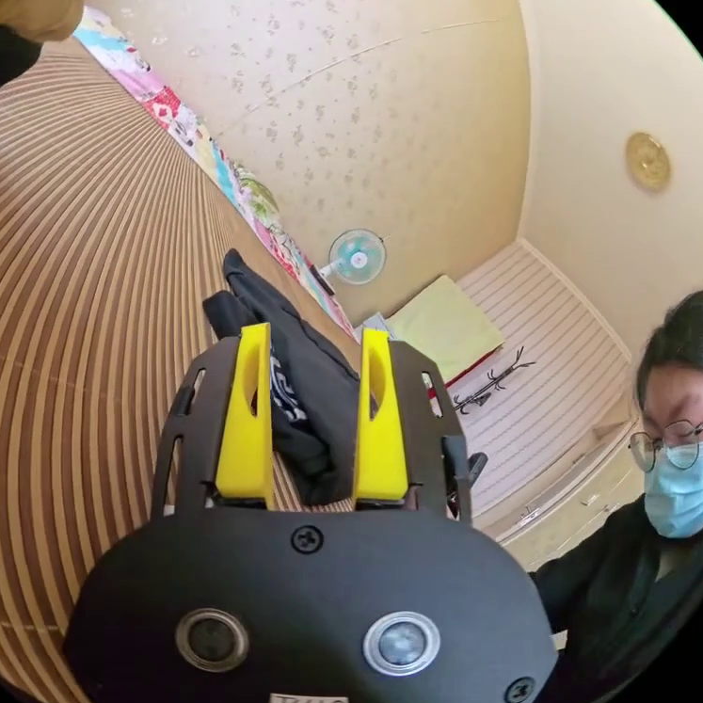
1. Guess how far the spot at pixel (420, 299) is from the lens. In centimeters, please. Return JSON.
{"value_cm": 293.1}
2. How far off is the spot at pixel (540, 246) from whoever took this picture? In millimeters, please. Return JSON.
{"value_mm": 2794}
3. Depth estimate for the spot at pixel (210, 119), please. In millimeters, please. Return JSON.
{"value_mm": 894}
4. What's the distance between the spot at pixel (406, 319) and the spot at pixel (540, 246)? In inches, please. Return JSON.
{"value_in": 82.6}
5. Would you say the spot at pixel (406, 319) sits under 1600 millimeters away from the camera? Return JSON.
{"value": false}
